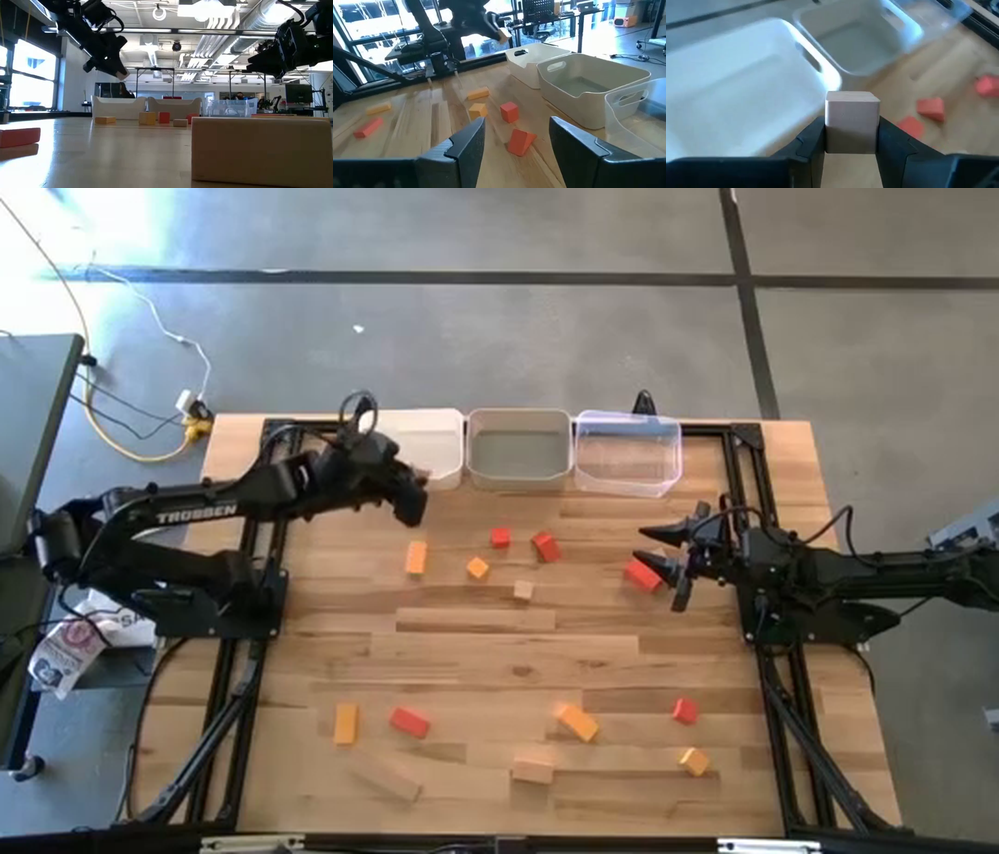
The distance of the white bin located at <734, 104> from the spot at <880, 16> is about 12.5 inches.
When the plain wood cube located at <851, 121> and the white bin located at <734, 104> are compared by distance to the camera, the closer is the plain wood cube.
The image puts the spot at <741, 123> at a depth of 9.2 inches.
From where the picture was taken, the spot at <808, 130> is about 3.2 inches away.
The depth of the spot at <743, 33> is 8.5 inches.
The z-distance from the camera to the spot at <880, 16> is 13.8 inches.
